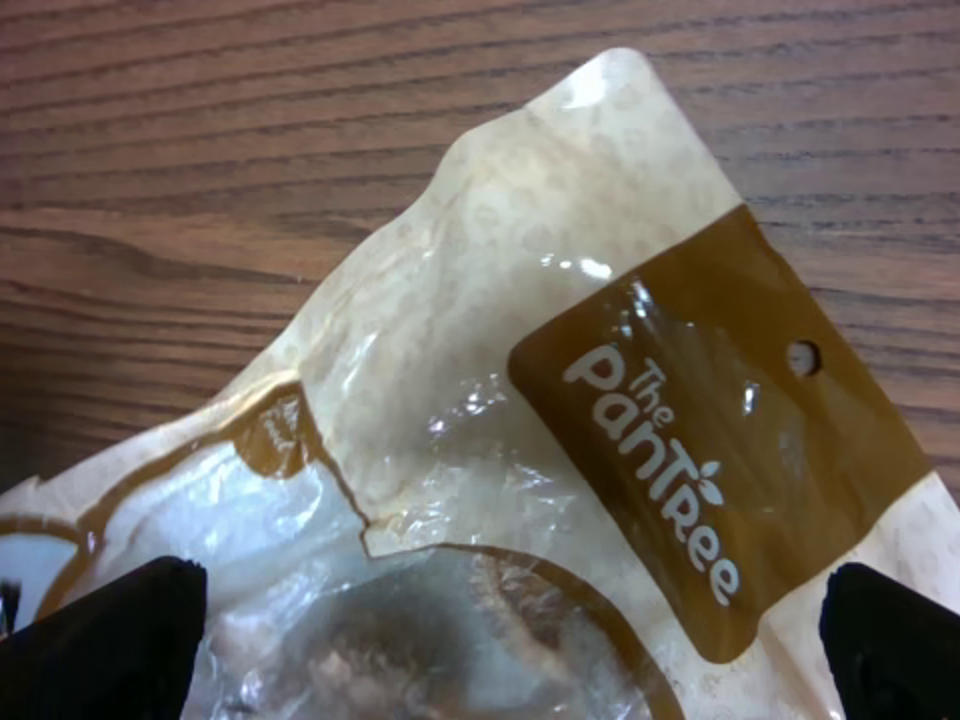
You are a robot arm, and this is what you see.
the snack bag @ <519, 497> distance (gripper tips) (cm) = 5.1
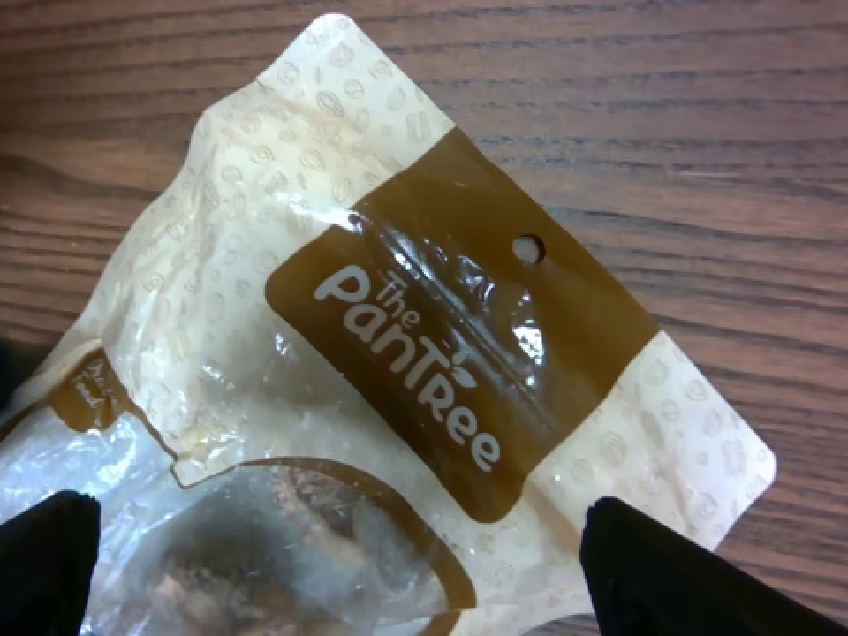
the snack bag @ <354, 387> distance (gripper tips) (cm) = 4.7
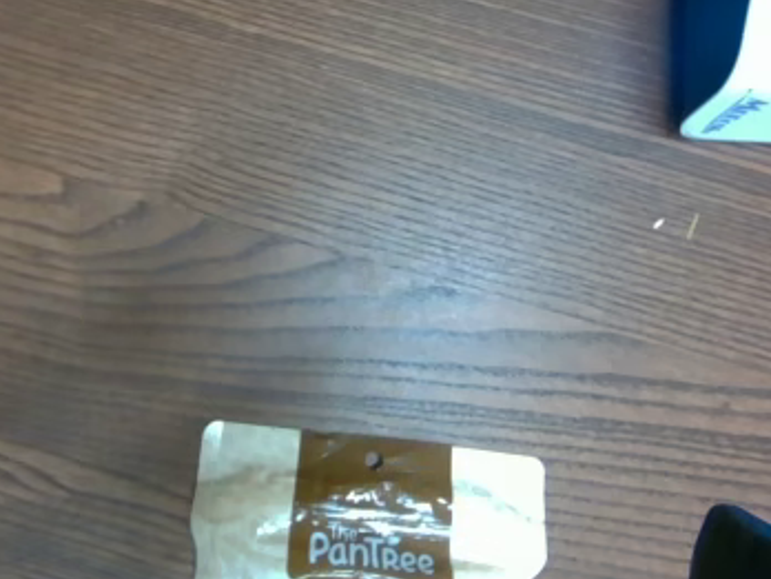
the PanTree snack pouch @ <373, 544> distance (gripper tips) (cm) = 22.9
